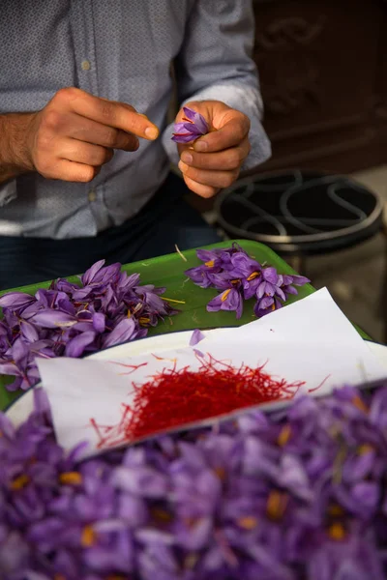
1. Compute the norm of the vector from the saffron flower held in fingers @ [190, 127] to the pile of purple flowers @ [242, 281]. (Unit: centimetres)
They're about 16.2 centimetres apart.
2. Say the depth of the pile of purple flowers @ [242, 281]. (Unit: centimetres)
About 89.8 centimetres from the camera.
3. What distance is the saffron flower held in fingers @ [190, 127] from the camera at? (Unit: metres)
Somewhere near 0.926 metres.
